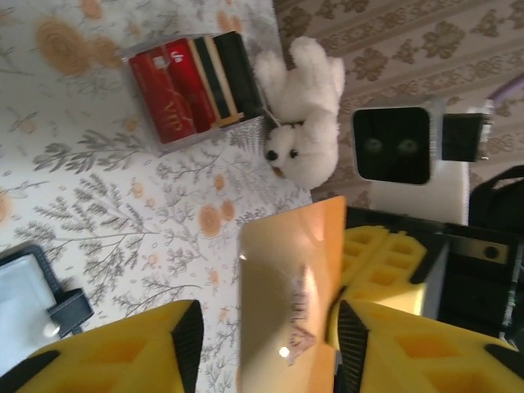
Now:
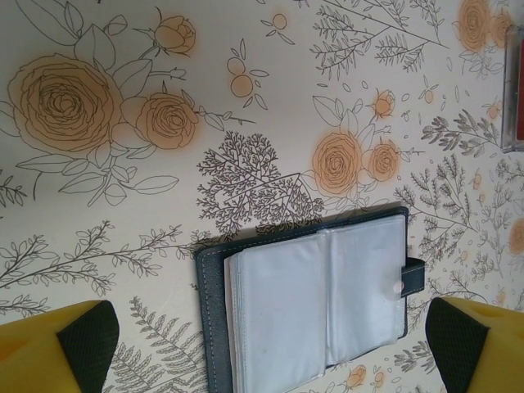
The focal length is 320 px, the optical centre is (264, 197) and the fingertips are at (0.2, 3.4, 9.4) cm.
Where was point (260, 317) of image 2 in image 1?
out of view
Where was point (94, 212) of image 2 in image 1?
out of view
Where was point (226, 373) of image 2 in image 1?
out of view
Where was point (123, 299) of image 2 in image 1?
out of view
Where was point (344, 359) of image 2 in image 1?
out of view
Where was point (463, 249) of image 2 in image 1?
[149, 254]
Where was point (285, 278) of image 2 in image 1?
out of view
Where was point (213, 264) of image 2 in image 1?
out of view
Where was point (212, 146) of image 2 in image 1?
out of view
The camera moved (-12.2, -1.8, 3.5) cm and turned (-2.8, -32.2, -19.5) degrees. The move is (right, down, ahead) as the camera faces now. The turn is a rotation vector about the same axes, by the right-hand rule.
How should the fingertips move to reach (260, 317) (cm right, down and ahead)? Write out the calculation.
Same point in image 1: out of view, so can't triangulate
Depth ≈ 17.7 cm
Right of the camera = (x - centre x) × depth / focal length = (260 - 264) × 17.7 / 320 = -0.2 cm
Down from the camera = (y - centre y) × depth / focal length = (317 - 197) × 17.7 / 320 = 6.6 cm
Offset = (right, down, depth) - fingertips = (-0.2, 6.6, 17.7) - (0.2, 3.4, 9.4) = (-0.4, 3.2, 8.3) cm
Between the fingers? no
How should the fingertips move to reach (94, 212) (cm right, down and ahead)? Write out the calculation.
Same point in image 1: out of view, so can't triangulate
Depth ≈ 14.1 cm
Right of the camera = (x - centre x) × depth / focal length = (94 - 264) × 14.1 / 320 = -7.5 cm
Down from the camera = (y - centre y) × depth / focal length = (212 - 197) × 14.1 / 320 = 0.7 cm
Offset = (right, down, depth) - fingertips = (-7.5, 0.7, 14.1) - (0.2, 3.4, 9.4) = (-7.7, -2.7, 4.7) cm
Between the fingers? no
